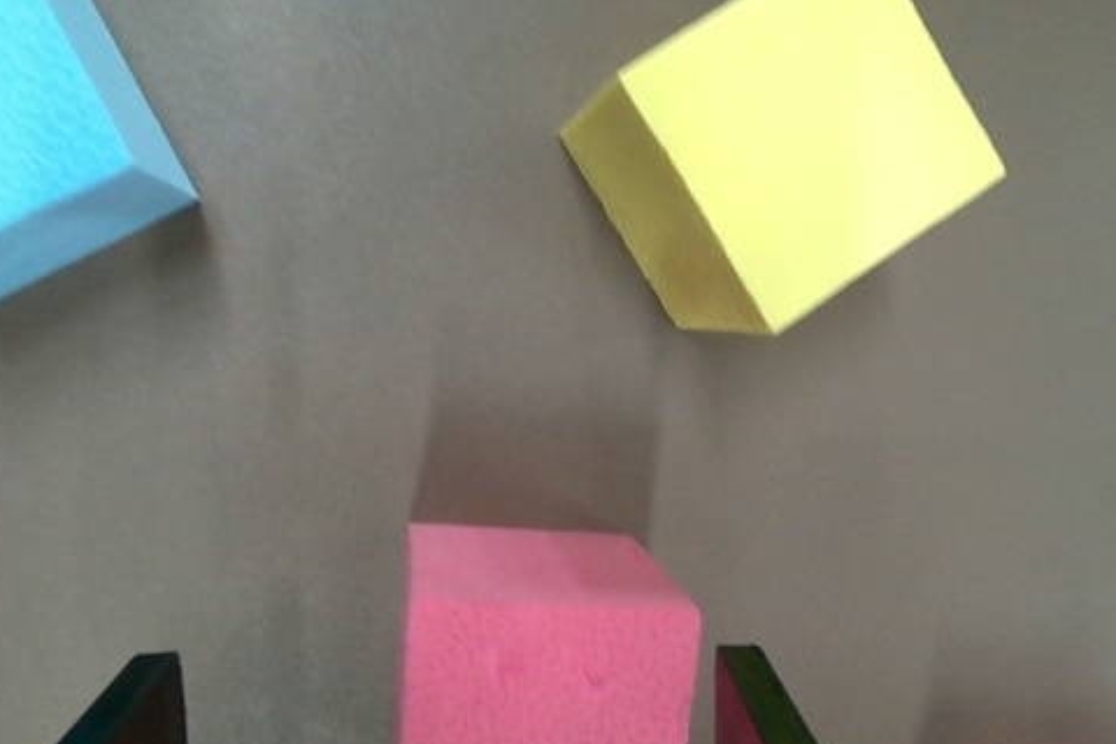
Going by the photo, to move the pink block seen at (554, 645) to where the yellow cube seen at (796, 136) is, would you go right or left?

right

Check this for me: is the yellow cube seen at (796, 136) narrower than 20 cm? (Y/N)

Y

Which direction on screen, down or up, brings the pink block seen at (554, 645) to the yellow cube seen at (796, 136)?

up

